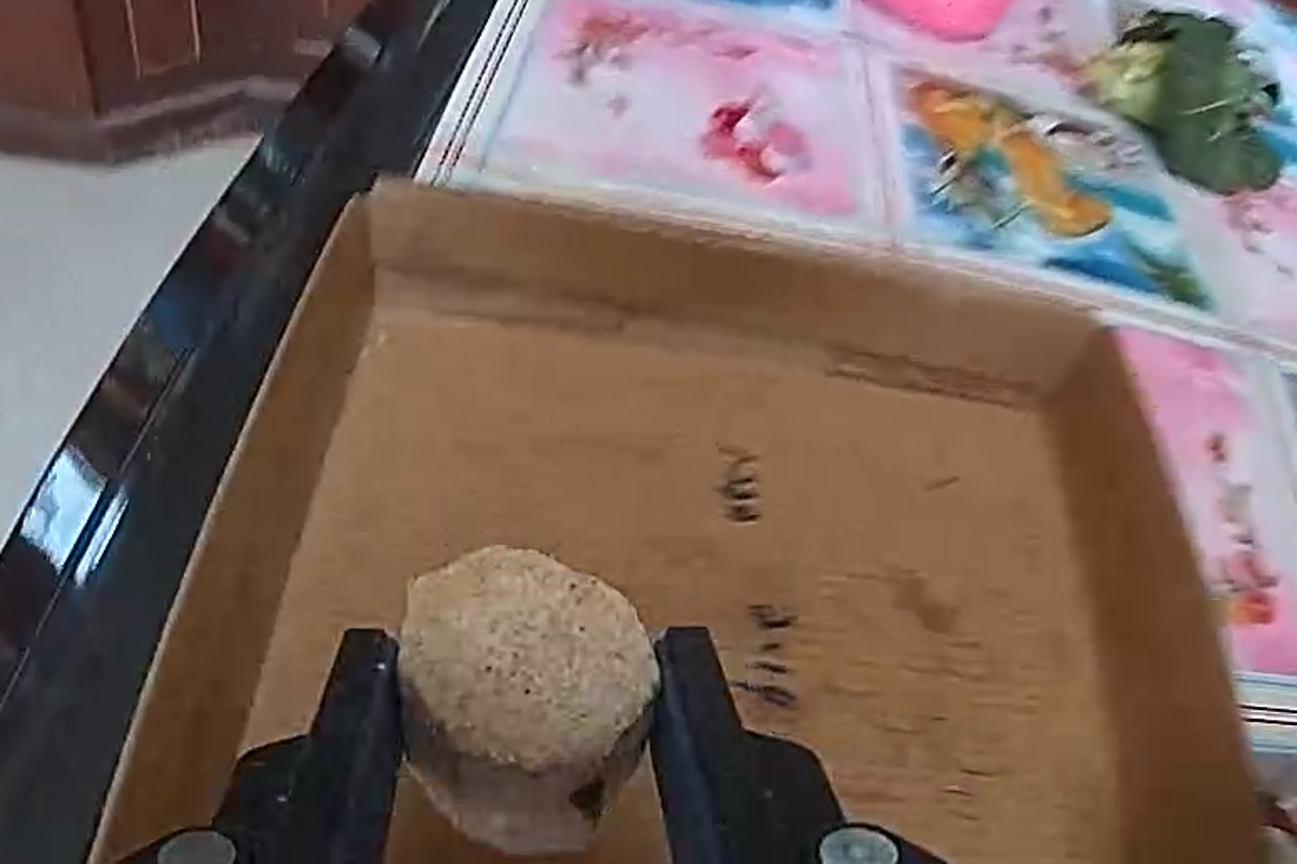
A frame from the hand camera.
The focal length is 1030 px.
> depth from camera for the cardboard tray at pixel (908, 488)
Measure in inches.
9.7in
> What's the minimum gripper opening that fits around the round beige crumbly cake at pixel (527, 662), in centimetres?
2.7cm
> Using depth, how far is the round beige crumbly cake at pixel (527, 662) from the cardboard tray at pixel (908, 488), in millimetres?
168mm
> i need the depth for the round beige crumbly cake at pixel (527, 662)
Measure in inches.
4.3in
